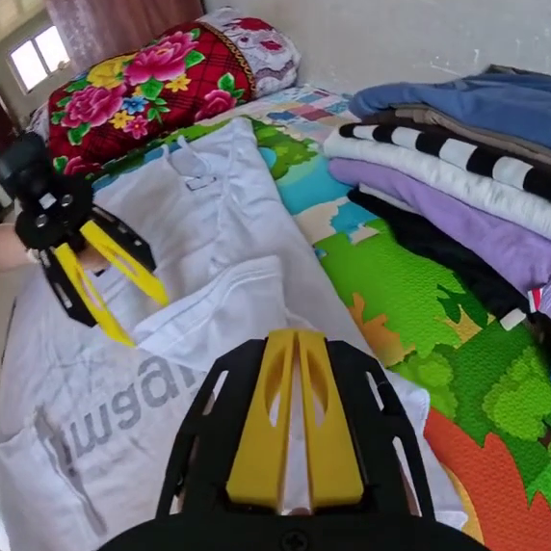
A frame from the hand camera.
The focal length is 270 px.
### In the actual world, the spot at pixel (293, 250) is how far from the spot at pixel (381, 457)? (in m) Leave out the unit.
0.23

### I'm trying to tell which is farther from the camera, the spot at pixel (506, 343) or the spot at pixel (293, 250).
spot at pixel (293, 250)

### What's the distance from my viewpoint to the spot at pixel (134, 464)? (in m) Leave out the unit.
0.16

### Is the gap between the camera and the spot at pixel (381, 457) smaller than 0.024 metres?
No

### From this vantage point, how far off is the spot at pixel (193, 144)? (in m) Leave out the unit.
0.55

